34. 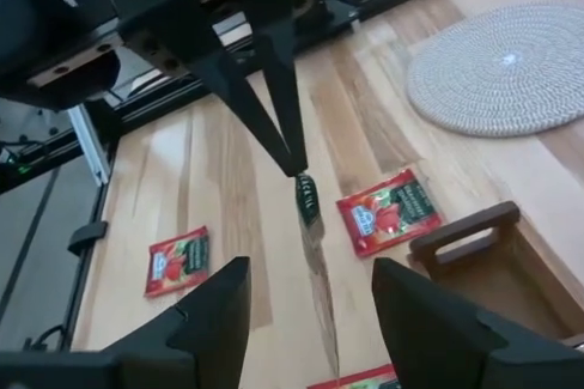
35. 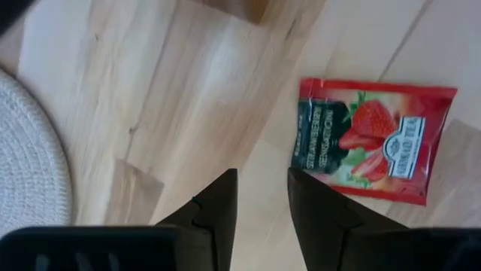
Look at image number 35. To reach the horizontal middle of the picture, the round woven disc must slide right.
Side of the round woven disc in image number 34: right.
